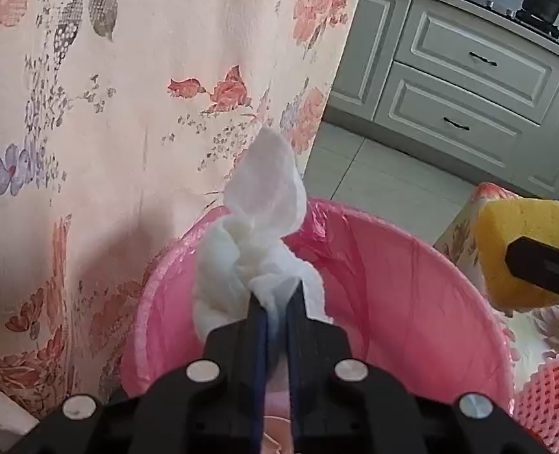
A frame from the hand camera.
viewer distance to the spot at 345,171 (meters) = 1.646
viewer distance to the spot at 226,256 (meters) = 0.125
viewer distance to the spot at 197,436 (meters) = 0.068
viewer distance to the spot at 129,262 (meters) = 0.308
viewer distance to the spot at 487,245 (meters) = 0.175
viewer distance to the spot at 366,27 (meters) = 1.565
